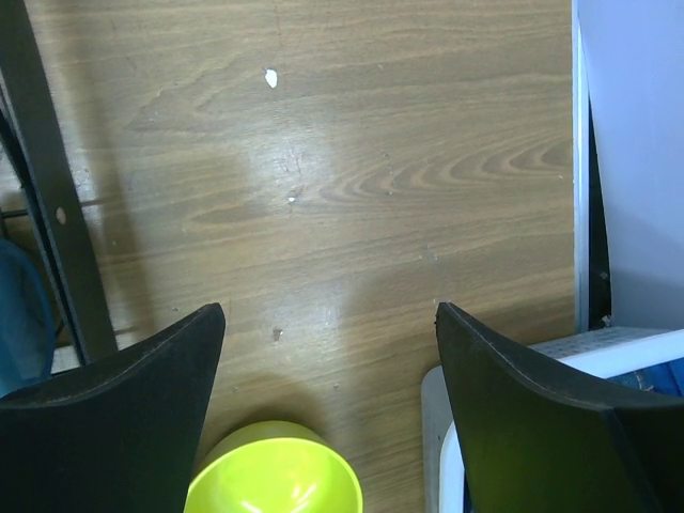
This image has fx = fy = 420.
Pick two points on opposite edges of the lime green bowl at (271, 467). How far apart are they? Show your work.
Physical size ~ 8.7 cm
Edges: (202, 467), (350, 467)
Size in the image = 350 - 202 = 148 px
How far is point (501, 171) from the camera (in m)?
0.31
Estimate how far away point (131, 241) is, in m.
0.25
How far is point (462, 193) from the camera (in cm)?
30.3
